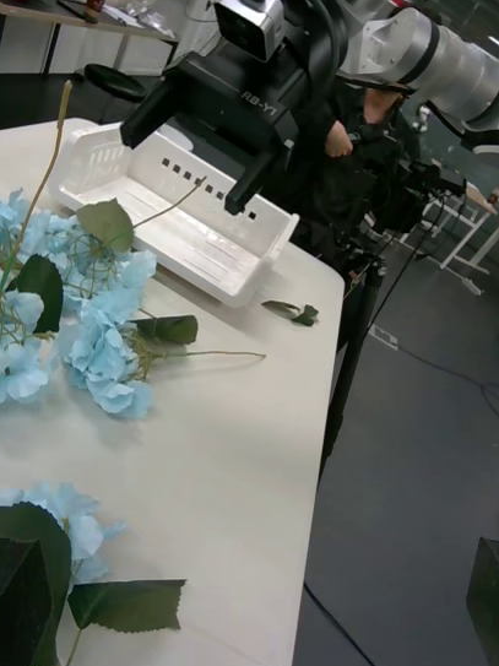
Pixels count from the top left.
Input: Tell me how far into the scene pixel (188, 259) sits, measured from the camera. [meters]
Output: 0.835 m
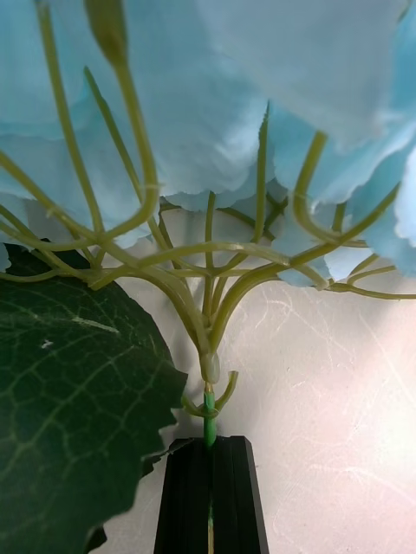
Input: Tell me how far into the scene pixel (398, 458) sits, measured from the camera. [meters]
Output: 0.119 m
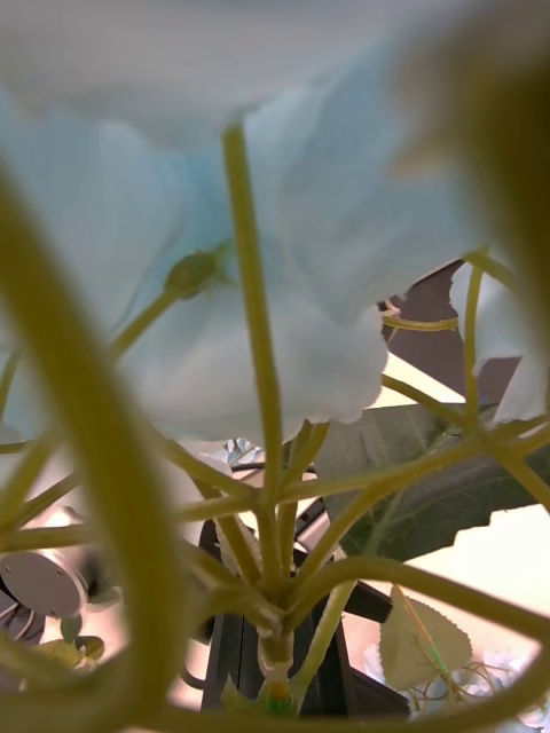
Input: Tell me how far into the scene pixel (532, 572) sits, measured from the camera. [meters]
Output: 0.472 m
